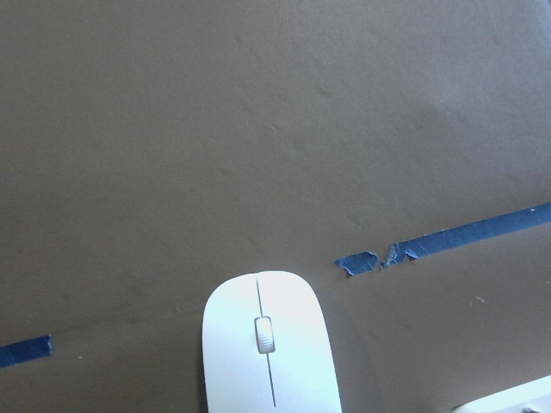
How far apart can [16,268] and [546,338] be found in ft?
0.890

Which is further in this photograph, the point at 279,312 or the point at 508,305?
the point at 508,305

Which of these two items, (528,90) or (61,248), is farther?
(528,90)

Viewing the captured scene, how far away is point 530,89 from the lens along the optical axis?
221 millimetres

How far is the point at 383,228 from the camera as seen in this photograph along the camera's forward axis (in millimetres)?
208

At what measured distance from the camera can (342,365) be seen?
200mm

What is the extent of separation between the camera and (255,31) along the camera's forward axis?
21.6cm

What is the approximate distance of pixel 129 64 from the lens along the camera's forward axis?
0.690ft

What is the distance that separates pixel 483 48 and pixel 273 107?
12.2 cm

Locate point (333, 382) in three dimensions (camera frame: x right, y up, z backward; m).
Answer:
(0.025, -0.076, -0.175)

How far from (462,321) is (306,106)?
138 mm

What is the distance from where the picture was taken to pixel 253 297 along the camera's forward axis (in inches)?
7.24

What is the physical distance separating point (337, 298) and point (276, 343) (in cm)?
4.3

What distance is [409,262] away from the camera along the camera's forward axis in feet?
0.680

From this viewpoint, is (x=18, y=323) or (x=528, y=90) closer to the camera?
(x=18, y=323)

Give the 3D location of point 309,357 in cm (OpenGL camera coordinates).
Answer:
(1.5, -6.5, -17.6)

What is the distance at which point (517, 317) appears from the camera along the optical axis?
0.207 meters

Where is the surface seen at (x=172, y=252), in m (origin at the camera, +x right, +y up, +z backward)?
(-0.052, -0.022, -0.202)

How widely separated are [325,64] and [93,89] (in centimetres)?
12.3

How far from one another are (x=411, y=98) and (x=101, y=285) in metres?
0.188

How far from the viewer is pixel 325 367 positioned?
17.6 cm
